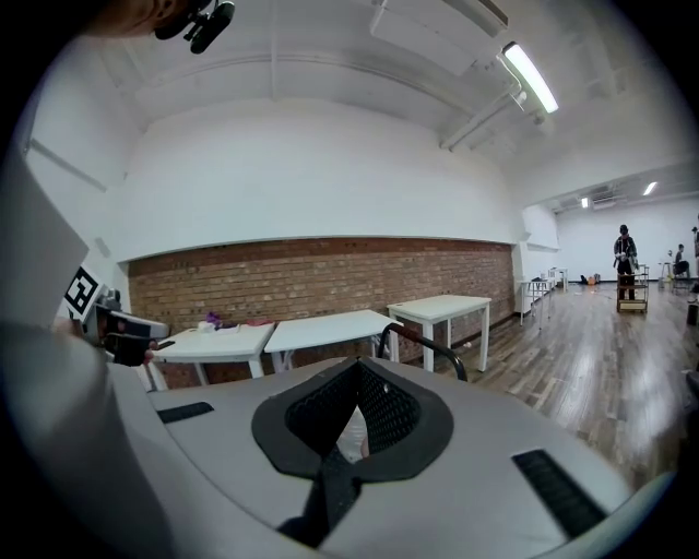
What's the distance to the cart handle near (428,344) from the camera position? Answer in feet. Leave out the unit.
1.7
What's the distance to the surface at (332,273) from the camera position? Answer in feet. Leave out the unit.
4.7
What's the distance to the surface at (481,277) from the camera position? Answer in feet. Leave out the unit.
6.8
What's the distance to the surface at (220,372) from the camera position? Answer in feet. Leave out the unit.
3.6
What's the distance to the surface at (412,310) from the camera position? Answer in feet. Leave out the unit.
4.2
